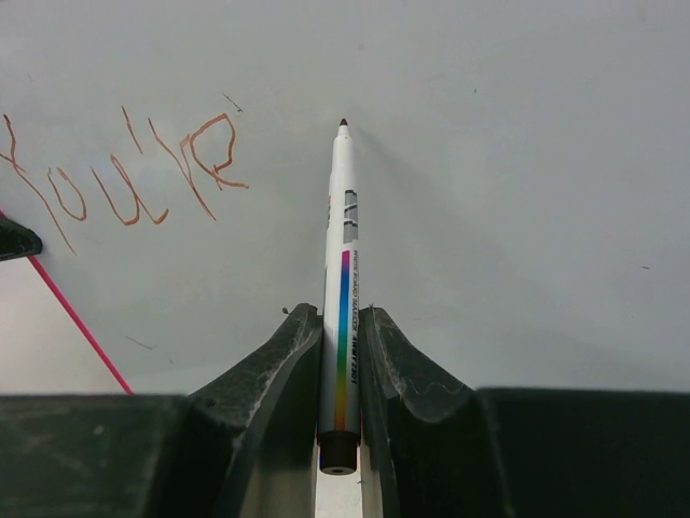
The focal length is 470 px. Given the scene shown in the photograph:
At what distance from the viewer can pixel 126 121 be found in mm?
235

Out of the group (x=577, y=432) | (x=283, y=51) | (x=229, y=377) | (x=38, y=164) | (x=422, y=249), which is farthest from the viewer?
(x=38, y=164)

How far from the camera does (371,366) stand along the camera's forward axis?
97mm

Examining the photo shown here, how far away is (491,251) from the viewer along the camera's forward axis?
22.6 centimetres

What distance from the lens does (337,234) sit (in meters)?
0.150

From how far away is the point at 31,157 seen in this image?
0.262 m

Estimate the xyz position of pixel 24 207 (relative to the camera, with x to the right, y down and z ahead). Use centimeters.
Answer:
(-19.3, -3.1, 28.1)

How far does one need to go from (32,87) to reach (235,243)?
13.1 centimetres

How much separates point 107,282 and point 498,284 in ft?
0.784

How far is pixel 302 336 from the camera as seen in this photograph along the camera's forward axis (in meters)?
0.112

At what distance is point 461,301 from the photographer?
24.6cm

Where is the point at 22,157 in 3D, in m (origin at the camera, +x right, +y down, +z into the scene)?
(-0.183, -0.058, 0.264)

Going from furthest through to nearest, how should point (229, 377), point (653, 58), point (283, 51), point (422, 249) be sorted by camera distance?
point (422, 249) > point (283, 51) > point (653, 58) > point (229, 377)

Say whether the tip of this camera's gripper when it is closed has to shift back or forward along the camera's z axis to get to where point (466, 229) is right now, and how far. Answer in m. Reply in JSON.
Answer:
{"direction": "forward", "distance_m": 0.072}

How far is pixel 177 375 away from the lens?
1.077ft

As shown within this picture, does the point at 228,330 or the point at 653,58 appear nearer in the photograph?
the point at 653,58

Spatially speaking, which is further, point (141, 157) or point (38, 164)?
point (38, 164)

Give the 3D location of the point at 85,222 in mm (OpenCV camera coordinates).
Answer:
(-155, -22, 279)

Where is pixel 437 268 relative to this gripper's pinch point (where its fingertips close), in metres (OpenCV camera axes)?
(0.048, -0.013, 0.088)

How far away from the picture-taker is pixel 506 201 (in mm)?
210

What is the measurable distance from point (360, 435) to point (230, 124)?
16.3 cm

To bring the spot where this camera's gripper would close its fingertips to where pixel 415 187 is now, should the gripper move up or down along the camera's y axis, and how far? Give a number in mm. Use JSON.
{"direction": "up", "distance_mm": 51}

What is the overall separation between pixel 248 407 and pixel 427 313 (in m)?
0.192

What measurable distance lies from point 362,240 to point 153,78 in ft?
0.413

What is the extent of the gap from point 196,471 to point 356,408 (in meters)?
0.080

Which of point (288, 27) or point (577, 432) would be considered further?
point (288, 27)

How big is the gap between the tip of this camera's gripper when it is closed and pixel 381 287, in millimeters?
104
